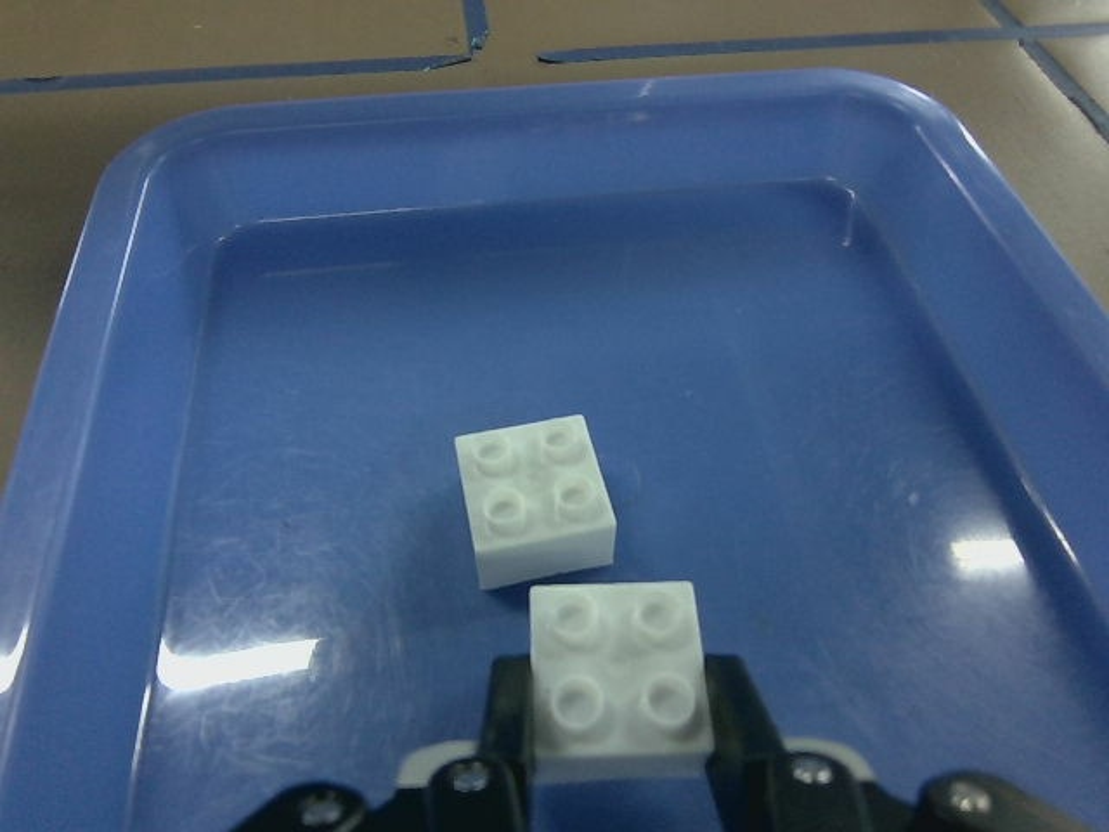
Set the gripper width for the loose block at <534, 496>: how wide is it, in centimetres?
3.2 cm

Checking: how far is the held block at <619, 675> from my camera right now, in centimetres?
14.5 cm

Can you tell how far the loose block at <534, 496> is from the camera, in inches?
7.1 in

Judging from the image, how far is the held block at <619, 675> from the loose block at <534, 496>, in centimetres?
4.9 cm

